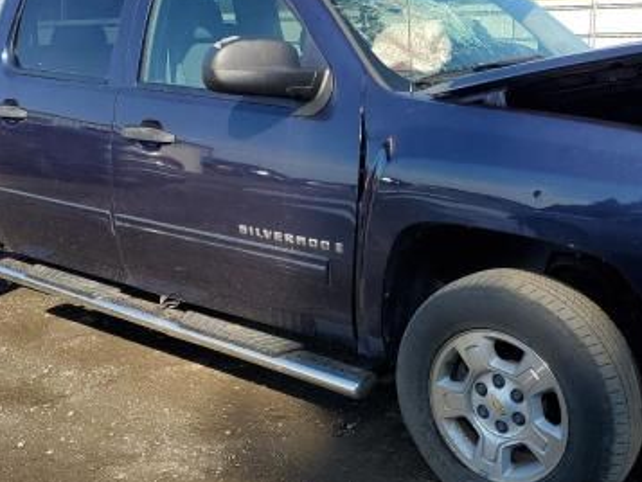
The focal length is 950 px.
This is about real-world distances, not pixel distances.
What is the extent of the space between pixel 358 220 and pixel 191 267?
3.03 feet

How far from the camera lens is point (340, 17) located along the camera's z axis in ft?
11.3

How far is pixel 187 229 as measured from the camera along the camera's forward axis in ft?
12.4

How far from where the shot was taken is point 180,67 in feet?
12.8

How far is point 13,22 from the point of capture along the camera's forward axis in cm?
470

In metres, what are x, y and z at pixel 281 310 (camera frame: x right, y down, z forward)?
(-0.15, 0.26, 3.63)

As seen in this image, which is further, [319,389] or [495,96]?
[319,389]

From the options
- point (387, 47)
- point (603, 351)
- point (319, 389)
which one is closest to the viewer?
point (603, 351)

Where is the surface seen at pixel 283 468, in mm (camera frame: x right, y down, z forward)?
(-140, 847, 3538)

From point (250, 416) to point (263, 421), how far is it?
82 millimetres

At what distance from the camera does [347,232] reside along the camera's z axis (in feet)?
10.8

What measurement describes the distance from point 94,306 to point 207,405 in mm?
710

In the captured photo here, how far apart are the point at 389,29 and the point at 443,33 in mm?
269

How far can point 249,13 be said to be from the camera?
375 cm

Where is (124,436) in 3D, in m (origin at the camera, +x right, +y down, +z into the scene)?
(-0.79, 0.79, 3.88)

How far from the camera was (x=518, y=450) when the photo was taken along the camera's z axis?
3.09 metres

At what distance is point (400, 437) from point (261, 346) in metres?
0.67

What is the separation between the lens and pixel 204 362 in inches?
183

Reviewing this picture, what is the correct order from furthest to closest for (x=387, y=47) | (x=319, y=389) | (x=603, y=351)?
(x=319, y=389) → (x=387, y=47) → (x=603, y=351)

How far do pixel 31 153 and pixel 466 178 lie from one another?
7.59 feet

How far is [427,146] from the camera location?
3049mm

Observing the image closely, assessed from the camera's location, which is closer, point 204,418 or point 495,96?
point 495,96

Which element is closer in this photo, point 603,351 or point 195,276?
point 603,351
